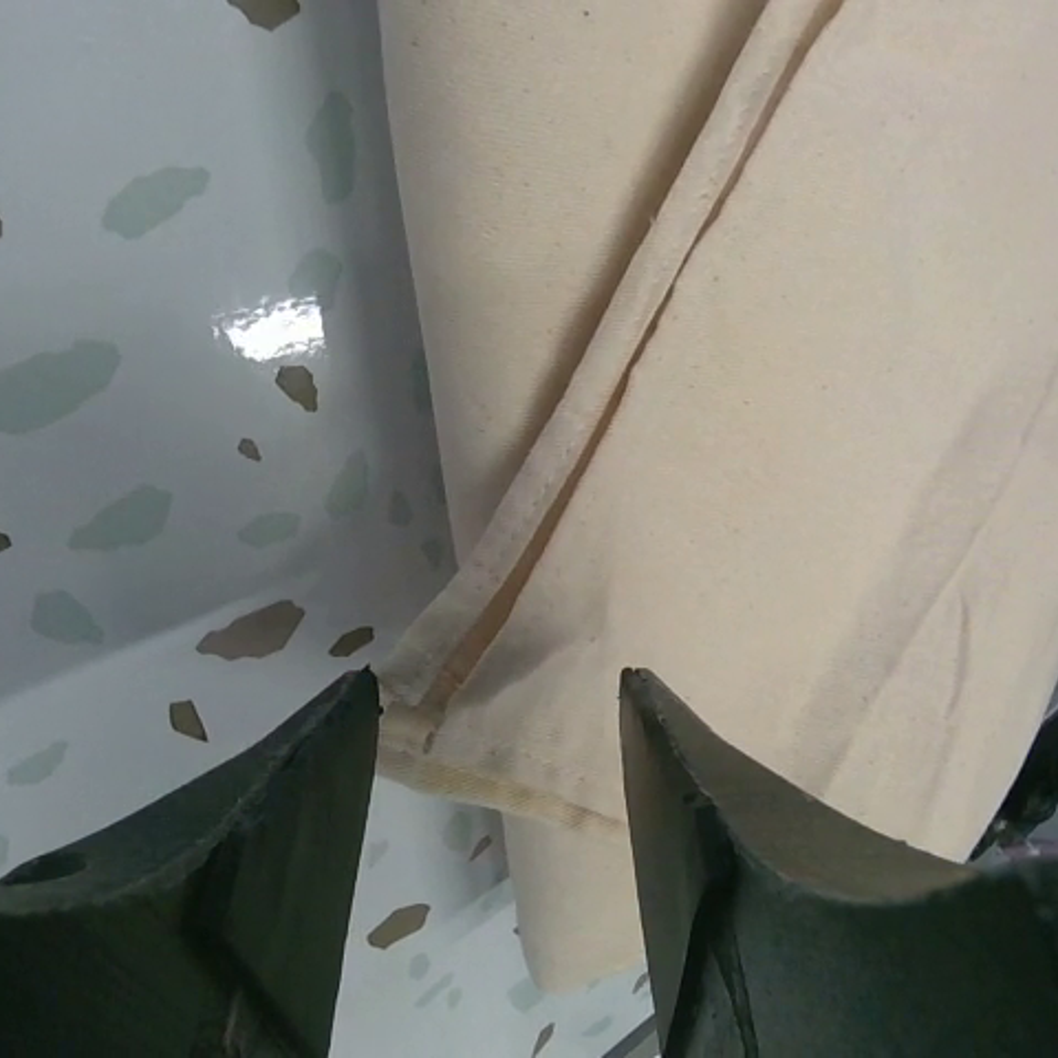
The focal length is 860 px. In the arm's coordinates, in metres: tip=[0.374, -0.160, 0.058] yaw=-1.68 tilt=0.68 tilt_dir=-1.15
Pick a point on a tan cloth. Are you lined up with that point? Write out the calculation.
Tan cloth: at (790, 386)
Where the gripper would land if it went straight down: (495, 673)
Gap right in the picture ≈ 0.074 m
Gap up in the picture ≈ 0.035 m
Picture right, in the arm's axes = (cos(yaw), sin(yaw)) = (cos(-1.68), sin(-1.68)) = (-0.109, -0.994)
Picture up, in the arm's axes = (-sin(yaw), cos(yaw)) = (0.994, -0.109)
Move = gap right × picture right + gap up × picture up = 0.074 × (-0.109, -0.994) + 0.035 × (0.994, -0.109) = (0.027, -0.077) m
New position = tip + move = (0.374, -0.160) + (0.027, -0.077) = (0.401, -0.237) m
Length of the move = √(0.027² + (-0.077)²) = 0.082 m
Lined up (within 0.02 m)? 0.082 ≥ 0.02, so no
